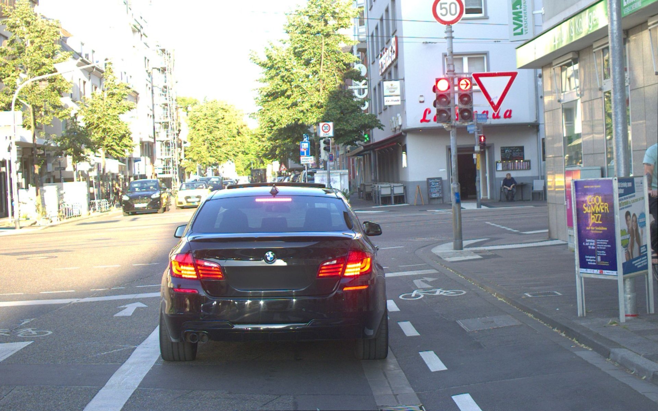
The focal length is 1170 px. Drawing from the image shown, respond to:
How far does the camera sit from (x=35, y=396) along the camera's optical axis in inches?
329

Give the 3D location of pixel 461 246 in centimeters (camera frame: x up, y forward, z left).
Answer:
(-86, 2258, -259)

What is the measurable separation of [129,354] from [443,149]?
4053 centimetres

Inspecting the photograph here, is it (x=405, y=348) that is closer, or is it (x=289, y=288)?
(x=289, y=288)

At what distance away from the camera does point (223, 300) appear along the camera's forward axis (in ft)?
29.4

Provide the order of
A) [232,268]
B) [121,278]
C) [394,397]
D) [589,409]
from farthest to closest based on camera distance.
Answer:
[121,278] → [232,268] → [394,397] → [589,409]

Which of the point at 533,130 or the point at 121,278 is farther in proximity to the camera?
the point at 533,130

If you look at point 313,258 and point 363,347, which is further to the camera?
point 363,347

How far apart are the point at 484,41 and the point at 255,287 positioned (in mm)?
42475

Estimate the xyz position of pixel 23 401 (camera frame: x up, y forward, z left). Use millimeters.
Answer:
(-1391, 8224, 2123)

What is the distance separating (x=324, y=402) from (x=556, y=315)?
3802 mm

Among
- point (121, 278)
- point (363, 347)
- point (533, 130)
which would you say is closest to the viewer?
point (363, 347)

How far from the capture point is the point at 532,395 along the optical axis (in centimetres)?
797

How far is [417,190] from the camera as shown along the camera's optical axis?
51.3 metres

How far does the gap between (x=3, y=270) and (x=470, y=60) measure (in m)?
33.4

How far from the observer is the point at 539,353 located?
9618 mm

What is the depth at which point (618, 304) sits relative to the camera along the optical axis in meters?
11.8

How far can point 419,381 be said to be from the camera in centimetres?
898

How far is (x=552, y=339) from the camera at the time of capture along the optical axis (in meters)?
10.3

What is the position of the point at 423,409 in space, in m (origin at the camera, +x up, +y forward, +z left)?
(-1.40, 7.95, -0.66)

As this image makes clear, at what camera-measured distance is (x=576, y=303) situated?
1215 centimetres

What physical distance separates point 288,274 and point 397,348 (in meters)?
2.12

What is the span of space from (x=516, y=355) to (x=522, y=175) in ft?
134
